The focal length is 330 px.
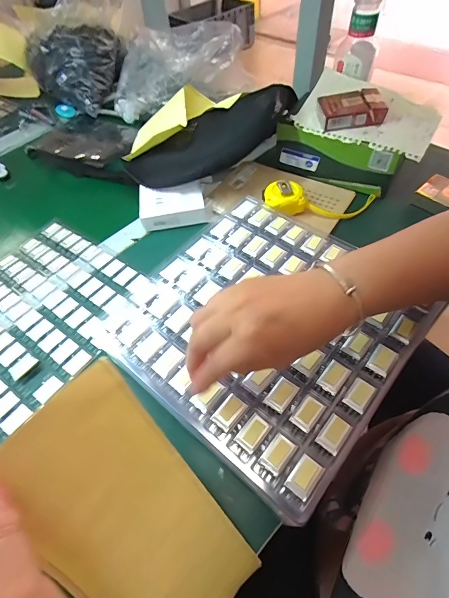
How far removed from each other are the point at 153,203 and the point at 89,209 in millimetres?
341

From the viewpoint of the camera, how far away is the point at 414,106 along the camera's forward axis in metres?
0.493

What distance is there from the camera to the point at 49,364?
1.322ft

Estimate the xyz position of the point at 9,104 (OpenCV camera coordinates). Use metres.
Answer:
(-0.497, -0.448, 0.797)

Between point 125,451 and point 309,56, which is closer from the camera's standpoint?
point 125,451

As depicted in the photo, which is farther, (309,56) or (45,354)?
(309,56)

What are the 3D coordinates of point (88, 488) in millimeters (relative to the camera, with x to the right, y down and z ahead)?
(-92, 130, 219)

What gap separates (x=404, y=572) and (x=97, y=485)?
21.2cm

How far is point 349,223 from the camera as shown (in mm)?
512

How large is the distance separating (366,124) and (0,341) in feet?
1.929

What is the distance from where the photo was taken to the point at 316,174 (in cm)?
55.4

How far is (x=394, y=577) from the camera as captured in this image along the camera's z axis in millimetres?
208

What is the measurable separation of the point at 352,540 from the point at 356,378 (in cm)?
12.9

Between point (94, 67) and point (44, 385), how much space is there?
68.7 centimetres

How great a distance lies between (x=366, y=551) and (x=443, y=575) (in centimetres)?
5.4

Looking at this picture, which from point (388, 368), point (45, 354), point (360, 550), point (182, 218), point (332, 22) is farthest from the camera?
point (332, 22)

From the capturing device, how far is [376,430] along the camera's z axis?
1.328ft

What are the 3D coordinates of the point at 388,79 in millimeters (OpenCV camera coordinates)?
(945, -1254, 1971)

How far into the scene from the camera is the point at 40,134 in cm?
73.1

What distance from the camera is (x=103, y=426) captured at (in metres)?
0.221

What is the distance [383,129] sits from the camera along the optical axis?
1.577 ft

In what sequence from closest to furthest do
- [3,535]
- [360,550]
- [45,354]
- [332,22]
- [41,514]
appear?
[3,535]
[41,514]
[360,550]
[45,354]
[332,22]

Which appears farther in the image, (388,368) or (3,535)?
(388,368)
